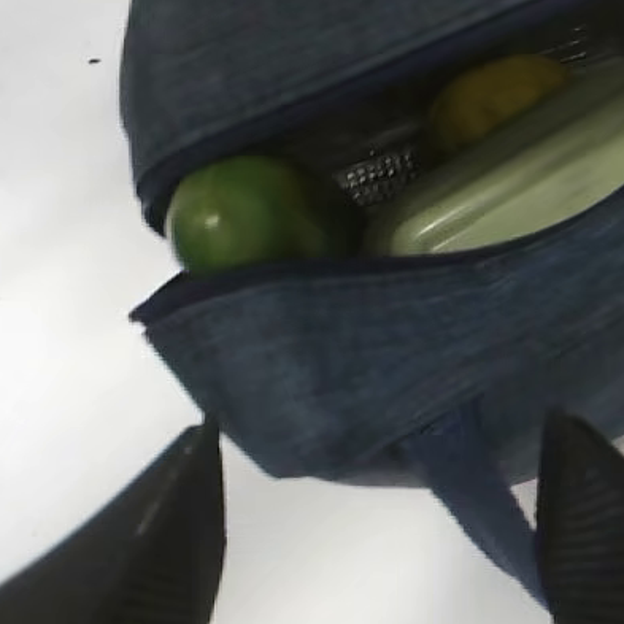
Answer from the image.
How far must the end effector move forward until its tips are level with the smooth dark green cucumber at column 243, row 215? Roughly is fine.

I'd say 3 in.

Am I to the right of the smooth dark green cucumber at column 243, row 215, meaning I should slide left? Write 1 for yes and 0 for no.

1

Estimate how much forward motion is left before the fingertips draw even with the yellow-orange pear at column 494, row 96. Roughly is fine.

That'd be 9 in.

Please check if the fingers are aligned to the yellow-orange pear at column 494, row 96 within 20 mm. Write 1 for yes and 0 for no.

0

